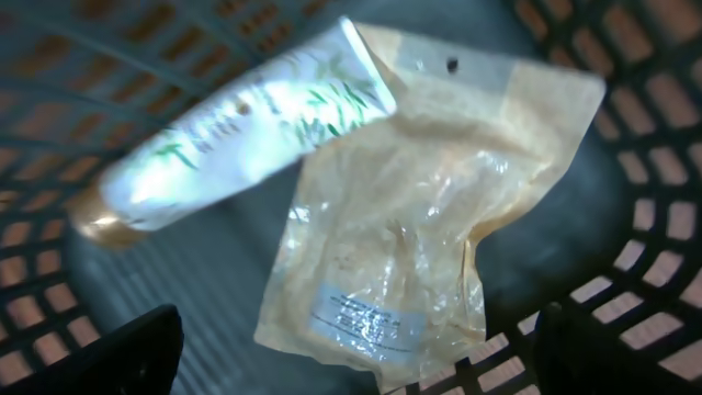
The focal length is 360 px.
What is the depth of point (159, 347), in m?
0.085
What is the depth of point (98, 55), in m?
0.153
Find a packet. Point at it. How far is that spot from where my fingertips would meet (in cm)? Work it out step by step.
Where the fingertips would meet: pixel (349, 325), depth ≈ 9.5 cm
Packet: pixel (412, 185), depth ≈ 21.7 cm
Forward = object depth − fingertip depth = 21.7 − 9.5 = 12.2 cm
Right of the fingertips ≈ 3.7 cm
Down from the fingertips ≈ -4.2 cm
Total distance = √(forward² + right² + down²) = √(12.2² + 3.7² + (-4.2)²) = 13.4 cm
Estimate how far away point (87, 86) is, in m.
0.164
